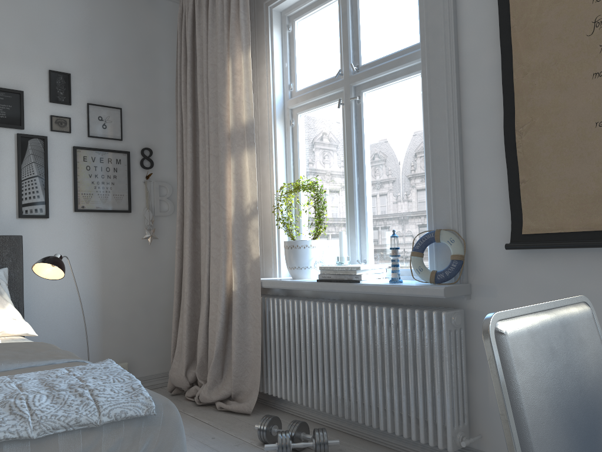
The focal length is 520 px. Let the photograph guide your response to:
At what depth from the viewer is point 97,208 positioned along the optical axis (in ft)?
11.1

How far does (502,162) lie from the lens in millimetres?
1994

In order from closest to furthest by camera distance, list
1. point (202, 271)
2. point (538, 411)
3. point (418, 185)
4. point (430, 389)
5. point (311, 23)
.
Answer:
point (538, 411) → point (430, 389) → point (418, 185) → point (311, 23) → point (202, 271)

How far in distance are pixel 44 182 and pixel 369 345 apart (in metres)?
2.21

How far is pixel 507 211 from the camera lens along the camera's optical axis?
198cm

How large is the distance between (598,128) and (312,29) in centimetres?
180

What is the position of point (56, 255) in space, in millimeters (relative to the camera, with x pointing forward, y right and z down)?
(2713, -1271, 102)

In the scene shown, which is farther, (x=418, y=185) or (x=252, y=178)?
(x=252, y=178)

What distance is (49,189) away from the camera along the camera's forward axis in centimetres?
321

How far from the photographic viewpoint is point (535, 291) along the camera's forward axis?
190cm

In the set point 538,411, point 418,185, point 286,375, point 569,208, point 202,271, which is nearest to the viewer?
point 538,411

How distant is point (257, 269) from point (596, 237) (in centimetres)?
170

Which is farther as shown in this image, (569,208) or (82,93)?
(82,93)

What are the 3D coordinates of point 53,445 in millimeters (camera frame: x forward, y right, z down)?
(1154, -547, 464)

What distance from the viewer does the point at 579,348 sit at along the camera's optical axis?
1.00 meters

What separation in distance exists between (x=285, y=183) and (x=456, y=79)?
1.13 m

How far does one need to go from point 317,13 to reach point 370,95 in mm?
674

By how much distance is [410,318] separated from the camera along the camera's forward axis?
2159 mm

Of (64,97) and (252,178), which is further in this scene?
(64,97)

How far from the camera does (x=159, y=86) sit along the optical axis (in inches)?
146

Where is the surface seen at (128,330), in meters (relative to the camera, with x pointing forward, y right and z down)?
(3.49, -1.16, 0.63)

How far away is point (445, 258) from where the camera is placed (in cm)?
217

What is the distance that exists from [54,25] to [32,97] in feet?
1.62
